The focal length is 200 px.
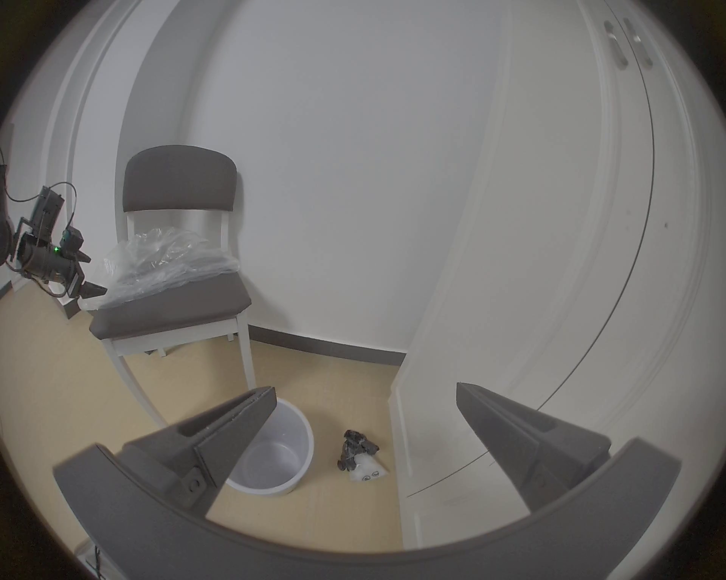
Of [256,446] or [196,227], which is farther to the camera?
[196,227]

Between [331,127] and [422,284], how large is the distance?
2.123 feet

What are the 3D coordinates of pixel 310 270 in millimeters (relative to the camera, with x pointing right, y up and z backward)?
(-198, 77, -719)

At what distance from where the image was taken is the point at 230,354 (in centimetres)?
74.1

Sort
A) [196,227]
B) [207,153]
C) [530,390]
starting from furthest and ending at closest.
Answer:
1. [196,227]
2. [207,153]
3. [530,390]

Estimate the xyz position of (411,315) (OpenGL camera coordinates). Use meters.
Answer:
(0.207, -0.105, -0.811)

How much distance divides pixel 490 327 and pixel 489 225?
195 mm

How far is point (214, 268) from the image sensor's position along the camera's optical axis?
452 millimetres

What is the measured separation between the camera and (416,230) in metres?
0.657

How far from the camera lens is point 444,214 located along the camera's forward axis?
63.0cm

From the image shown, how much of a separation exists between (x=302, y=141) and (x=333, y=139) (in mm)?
102

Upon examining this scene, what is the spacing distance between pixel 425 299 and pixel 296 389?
0.630 m

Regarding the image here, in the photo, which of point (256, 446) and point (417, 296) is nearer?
point (256, 446)

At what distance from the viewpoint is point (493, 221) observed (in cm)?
31.7

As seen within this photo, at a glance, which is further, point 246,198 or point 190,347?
point 190,347

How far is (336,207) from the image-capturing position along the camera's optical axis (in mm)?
621

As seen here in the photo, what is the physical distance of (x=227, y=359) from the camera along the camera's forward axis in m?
0.711

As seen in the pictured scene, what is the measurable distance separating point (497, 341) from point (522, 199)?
0.235 metres

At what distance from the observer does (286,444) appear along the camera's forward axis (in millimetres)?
473

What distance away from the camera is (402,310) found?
80.0cm

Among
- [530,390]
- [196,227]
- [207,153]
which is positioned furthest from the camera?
[196,227]

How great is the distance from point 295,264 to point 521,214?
27.05 inches

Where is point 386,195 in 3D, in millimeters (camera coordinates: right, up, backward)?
(76, 316, -605)
